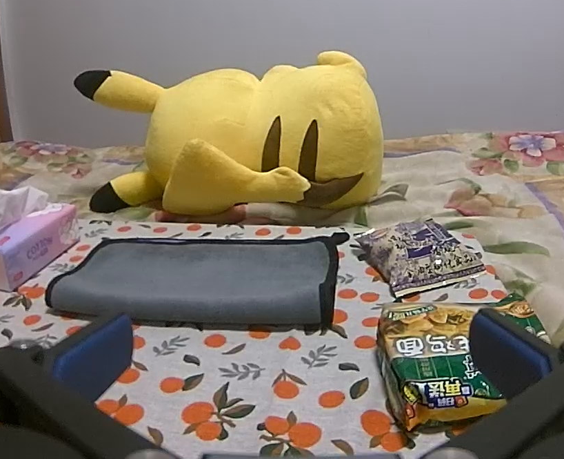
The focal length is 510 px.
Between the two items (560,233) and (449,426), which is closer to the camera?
(449,426)

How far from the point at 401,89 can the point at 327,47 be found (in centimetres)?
30.1

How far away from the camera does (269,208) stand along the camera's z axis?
792mm

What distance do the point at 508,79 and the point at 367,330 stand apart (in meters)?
1.523

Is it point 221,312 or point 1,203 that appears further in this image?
point 1,203

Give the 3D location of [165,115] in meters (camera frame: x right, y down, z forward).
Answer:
(-0.183, -0.176, 0.773)

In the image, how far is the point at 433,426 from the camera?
34.1 centimetres

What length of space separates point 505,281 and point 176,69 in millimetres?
1574

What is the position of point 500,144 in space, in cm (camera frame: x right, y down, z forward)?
(46.0, -17.5, 99.8)

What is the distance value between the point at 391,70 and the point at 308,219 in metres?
1.115

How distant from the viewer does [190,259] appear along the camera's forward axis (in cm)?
59.7

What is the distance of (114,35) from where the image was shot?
5.889 feet

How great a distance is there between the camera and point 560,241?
0.625m

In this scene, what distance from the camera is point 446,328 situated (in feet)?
1.279

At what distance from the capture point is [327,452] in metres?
0.325

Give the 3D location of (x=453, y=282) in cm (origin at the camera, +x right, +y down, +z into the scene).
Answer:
(18.6, 5.9, 53.3)

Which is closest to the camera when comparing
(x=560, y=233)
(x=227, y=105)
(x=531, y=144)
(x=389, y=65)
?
(x=560, y=233)

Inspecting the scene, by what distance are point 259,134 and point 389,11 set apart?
1.130 metres

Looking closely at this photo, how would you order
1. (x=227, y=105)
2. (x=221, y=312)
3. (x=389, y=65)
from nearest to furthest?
(x=221, y=312) < (x=227, y=105) < (x=389, y=65)

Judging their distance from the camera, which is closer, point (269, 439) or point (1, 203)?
point (269, 439)

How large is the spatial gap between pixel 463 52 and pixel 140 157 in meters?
1.183

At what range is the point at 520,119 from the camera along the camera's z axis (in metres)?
1.689

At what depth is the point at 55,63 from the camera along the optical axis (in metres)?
1.872
